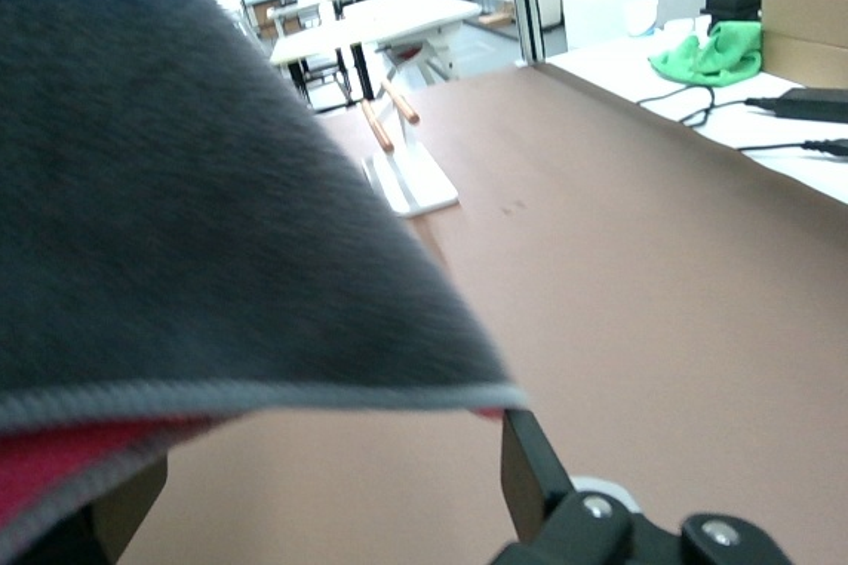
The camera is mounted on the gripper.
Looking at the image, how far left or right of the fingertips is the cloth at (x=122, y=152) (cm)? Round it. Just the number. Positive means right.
-4
